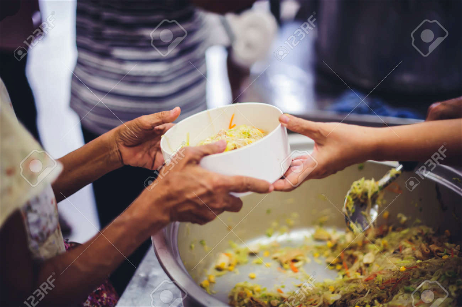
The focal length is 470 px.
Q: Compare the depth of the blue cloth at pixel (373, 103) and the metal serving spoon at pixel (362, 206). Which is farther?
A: The blue cloth
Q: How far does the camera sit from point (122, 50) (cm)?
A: 77.6 cm
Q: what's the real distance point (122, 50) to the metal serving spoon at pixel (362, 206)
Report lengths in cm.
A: 45.2 cm
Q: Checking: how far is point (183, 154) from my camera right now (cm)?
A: 49.2 cm
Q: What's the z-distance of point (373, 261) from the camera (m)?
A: 0.638 m
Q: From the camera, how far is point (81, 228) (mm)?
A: 1195 mm
